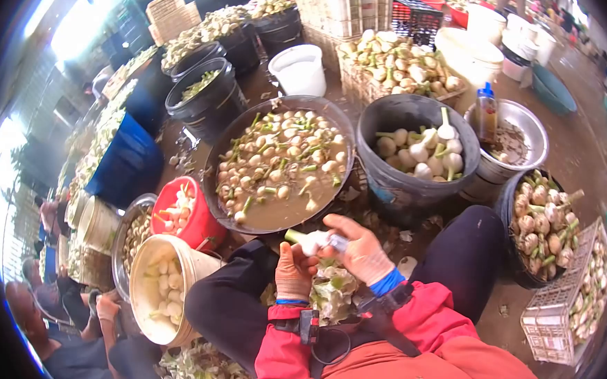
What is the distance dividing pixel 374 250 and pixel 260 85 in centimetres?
139.8

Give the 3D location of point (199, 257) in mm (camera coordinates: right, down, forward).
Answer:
(-286, 184, 518)

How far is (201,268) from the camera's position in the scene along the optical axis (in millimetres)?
488

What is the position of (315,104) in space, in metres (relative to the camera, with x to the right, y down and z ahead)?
(0.047, -0.361, 0.861)

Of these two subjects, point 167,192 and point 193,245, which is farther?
point 167,192

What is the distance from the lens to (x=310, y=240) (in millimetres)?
404

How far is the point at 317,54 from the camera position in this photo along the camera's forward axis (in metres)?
0.93

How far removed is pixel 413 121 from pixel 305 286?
1.882 ft

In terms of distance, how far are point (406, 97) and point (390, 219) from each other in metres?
0.43

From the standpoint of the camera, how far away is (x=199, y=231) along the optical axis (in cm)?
69.3

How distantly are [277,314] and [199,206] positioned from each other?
1.652 ft

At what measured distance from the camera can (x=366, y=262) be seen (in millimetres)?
336

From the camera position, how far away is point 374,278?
1.109 feet

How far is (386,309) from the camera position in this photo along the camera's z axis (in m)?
0.31

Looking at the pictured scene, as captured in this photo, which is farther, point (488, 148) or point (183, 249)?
point (488, 148)

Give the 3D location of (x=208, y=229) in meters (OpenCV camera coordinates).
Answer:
(-0.355, 0.147, 0.740)

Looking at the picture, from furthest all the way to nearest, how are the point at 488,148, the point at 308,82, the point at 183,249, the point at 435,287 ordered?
the point at 308,82 → the point at 488,148 → the point at 183,249 → the point at 435,287

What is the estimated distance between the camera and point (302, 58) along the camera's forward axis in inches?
37.92

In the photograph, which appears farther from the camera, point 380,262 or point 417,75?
point 417,75

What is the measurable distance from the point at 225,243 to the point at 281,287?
1.769 feet

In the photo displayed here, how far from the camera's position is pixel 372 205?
767mm

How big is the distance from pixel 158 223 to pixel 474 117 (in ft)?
4.05

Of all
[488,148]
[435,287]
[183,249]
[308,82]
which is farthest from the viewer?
[308,82]
